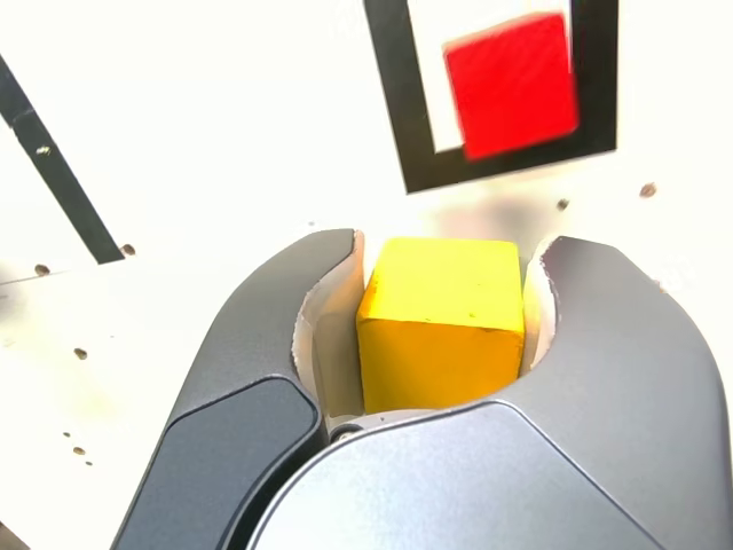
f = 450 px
Let's figure out how wide the red block is.
4.0 cm
Between the narrow black strip @ (18, 114) and the red block, which is nearer the lens?
the red block
Not the pixel distance, the real one: how far is the red block @ (510, 71) from the narrow black strip @ (18, 114)?
23.5 cm
